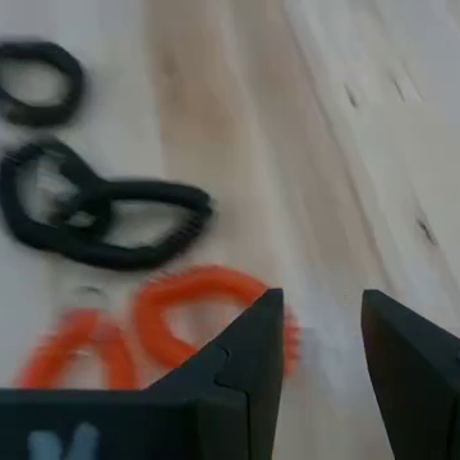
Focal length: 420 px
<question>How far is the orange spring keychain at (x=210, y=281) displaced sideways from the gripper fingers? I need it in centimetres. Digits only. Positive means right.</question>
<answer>-3.7</answer>
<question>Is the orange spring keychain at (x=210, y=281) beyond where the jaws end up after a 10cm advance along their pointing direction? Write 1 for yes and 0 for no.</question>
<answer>0</answer>
